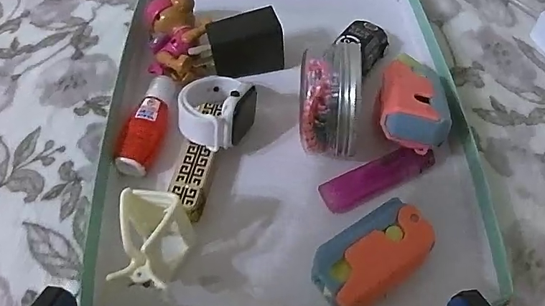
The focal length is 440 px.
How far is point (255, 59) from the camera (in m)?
0.31
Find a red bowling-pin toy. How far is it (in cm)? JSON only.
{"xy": [142, 130], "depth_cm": 27.9}
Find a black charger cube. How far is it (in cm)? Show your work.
Location: (247, 51)
Endpoints: (211, 52), (283, 35)
Size in pixels = √((283 − 211)² + (52 − 35)²) = 74 px
Physical size ≈ 5.1 cm
Distance from the camera = focal length × physical size ÷ size in pixels = 440 × 5.1 ÷ 74 = 30.3 cm
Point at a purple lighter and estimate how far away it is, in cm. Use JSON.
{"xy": [375, 184], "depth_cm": 26.5}
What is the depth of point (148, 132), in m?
0.28
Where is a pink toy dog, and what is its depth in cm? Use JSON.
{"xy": [174, 36], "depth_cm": 32.1}
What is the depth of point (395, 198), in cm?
25.4
